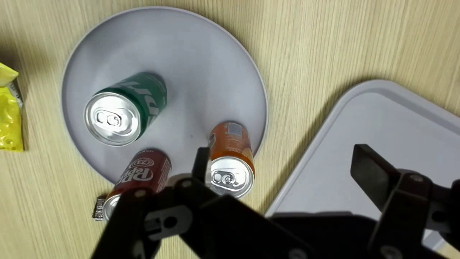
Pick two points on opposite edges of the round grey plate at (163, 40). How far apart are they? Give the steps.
True size ≈ 25.7 cm
Edges: (63, 112), (257, 68)
Apparent size = √((257 - 63)² + (112 - 68)²) = 199 px
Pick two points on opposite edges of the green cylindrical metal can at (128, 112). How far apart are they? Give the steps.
True size ≈ 5.7 cm
Edges: (115, 83), (140, 136)
Apparent size = √((140 - 115)² + (136 - 83)²) = 59 px
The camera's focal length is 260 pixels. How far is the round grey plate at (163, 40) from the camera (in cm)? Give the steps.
Distance from the camera = focal length · true size / apparent size = 260 · 25.7 / 199 = 33.6 cm
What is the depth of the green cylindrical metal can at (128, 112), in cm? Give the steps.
Distance from the camera = focal length · true size / apparent size = 260 · 5.7 / 59 = 25.1 cm
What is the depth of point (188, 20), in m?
0.31
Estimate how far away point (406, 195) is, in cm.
9.9
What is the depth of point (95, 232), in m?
0.43
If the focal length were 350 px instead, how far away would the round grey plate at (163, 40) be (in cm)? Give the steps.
Distance from the camera = focal length · true size / apparent size = 350 · 25.7 / 199 = 45.2 cm
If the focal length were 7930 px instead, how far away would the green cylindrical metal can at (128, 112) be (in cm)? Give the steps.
Distance from the camera = focal length · true size / apparent size = 7930 · 5.7 / 59 = 766.1 cm
